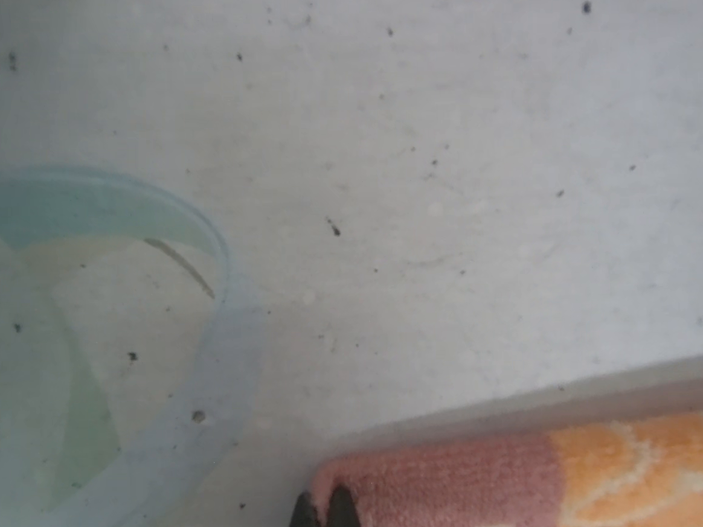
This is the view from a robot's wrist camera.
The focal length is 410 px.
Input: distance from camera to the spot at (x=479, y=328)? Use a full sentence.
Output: The z-distance from the camera to the spot at (x=479, y=328) is 3.8 in.
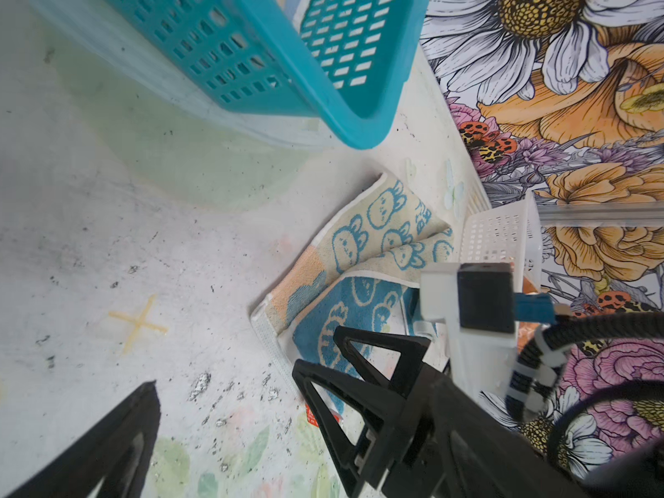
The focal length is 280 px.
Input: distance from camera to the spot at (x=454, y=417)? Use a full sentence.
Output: The z-distance from the camera to the spot at (x=454, y=417) is 3.6 in.
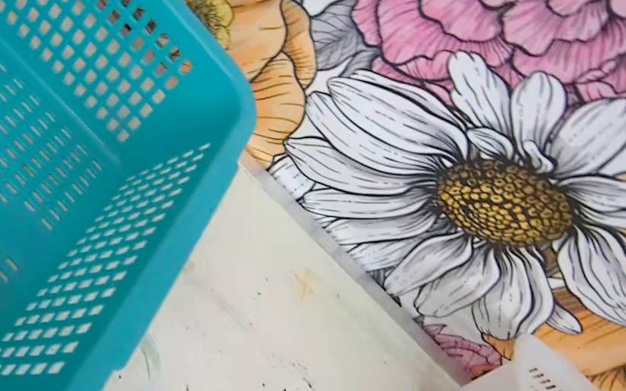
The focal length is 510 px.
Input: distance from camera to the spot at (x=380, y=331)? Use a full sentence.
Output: The z-distance from the camera to the spot at (x=380, y=331) is 20.7 in.
